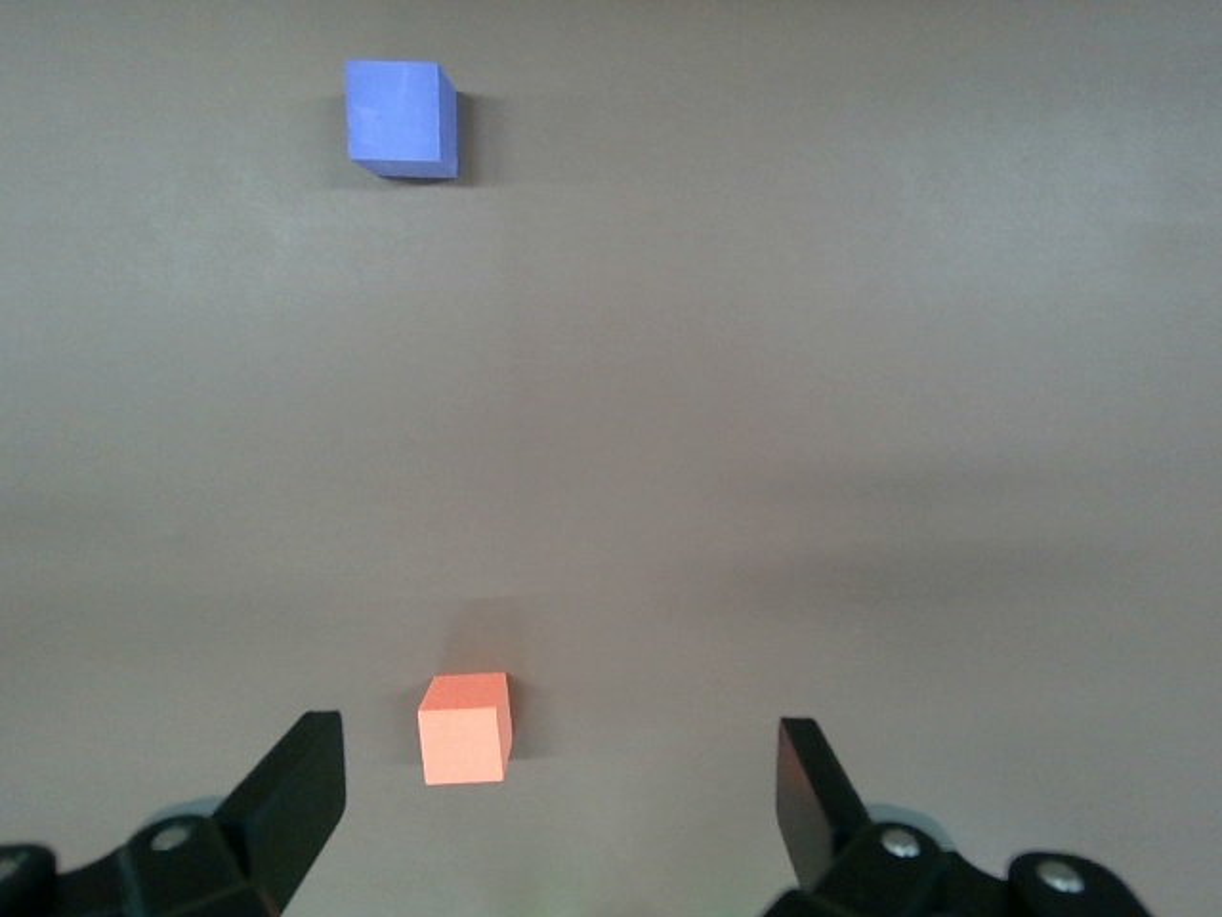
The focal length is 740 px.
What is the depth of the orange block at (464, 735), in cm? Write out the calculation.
Actual span ≈ 8.1 cm
Edges: (462, 676), (467, 783)
Apparent span = sqrt((467 - 462)^2 + (783 - 676)^2) = 107 px
Distance from the camera = focal length * actual span / apparent span = 740 * 8.1 / 107 = 56.0 cm
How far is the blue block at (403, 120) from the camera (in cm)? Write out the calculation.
Actual span ≈ 7.1 cm
Edges: (348, 120), (457, 120)
Apparent span = 457 - 348 = 109 px
Distance from the camera = focal length * actual span / apparent span = 740 * 7.1 / 109 = 48.2 cm
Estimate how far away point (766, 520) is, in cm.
59.3
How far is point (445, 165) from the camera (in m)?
0.499
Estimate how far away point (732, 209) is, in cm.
54.8
